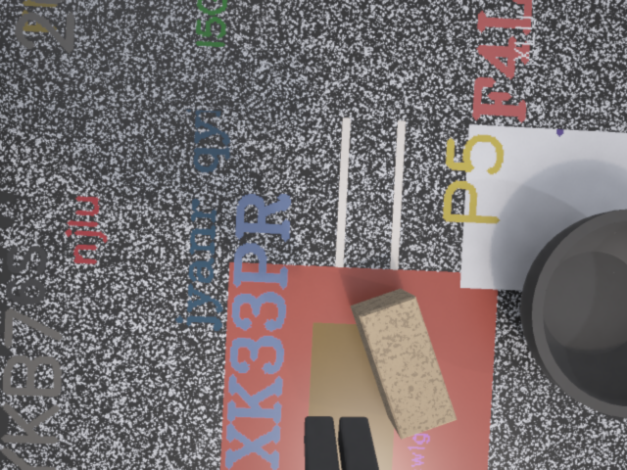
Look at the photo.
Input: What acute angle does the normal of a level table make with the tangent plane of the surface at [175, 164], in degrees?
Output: 90 deg
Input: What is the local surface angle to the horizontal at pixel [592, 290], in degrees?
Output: 0 deg
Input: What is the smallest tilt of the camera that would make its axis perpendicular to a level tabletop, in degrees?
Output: 5 deg
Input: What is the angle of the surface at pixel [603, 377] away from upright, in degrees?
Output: 45 deg
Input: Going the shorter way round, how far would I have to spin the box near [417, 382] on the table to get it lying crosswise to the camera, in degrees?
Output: 71 deg
